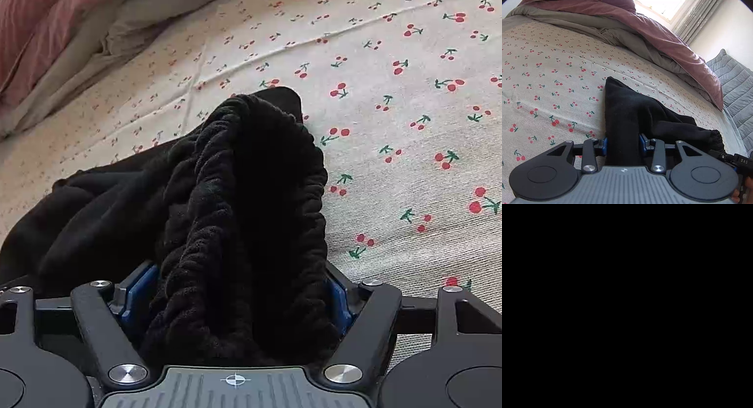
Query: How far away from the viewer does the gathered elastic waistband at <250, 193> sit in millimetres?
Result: ~140 mm
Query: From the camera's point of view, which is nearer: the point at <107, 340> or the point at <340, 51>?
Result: The point at <107, 340>
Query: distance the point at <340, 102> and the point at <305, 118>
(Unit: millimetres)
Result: ~25 mm
